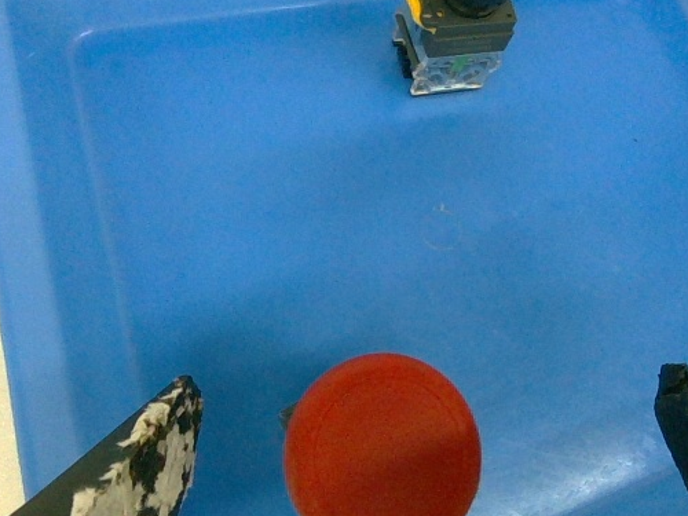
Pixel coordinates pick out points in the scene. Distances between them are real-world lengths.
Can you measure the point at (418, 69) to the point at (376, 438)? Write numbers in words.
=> Fifteen centimetres.
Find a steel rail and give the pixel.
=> Not in the image.
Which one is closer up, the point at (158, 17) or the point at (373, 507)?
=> The point at (373, 507).
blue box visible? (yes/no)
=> Yes.
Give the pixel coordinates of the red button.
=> (381, 456)
